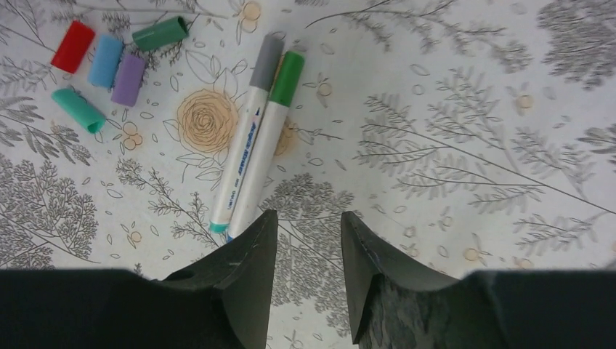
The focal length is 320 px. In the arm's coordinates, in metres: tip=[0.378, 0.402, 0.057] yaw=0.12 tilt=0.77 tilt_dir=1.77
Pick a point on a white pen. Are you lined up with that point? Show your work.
White pen: pixel (268, 59)
Spot straight below the gripper: (316, 198)
Error right in the picture ~ -0.027 m
Error up in the picture ~ 0.083 m
Picture right, in the arm's axes = (cos(yaw), sin(yaw)) = (cos(0.12), sin(0.12)) = (0.993, 0.120)
Picture up, in the arm's axes = (-sin(yaw), cos(yaw)) = (-0.120, 0.993)
Move = error right * picture right + error up * picture up = -0.027 * (0.993, 0.120) + 0.083 * (-0.120, 0.993) = (-0.037, 0.079) m
Goal = tip + move = (0.378, 0.402) + (-0.037, 0.079) = (0.341, 0.481) m
Distance to move = sqrt((-0.037)**2 + 0.079**2) = 0.087 m
Lined up (within 0.02 m)? 0.087 >= 0.02, so no
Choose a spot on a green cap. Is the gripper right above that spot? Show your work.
Green cap: pixel (285, 85)
Spot straight below the gripper: (316, 198)
Error right in the picture ~ -0.017 m
Error up in the picture ~ 0.068 m
Picture right, in the arm's axes = (cos(yaw), sin(yaw)) = (cos(0.12), sin(0.12)) = (0.993, 0.120)
Picture up, in the arm's axes = (-sin(yaw), cos(yaw)) = (-0.120, 0.993)
Move = error right * picture right + error up * picture up = -0.017 * (0.993, 0.120) + 0.068 * (-0.120, 0.993) = (-0.025, 0.065) m
Goal = tip + move = (0.378, 0.402) + (-0.025, 0.065) = (0.353, 0.467) m
Distance to move = sqrt((-0.025)**2 + 0.065**2) = 0.070 m
Lined up (within 0.02 m)? 0.070 >= 0.02, so no
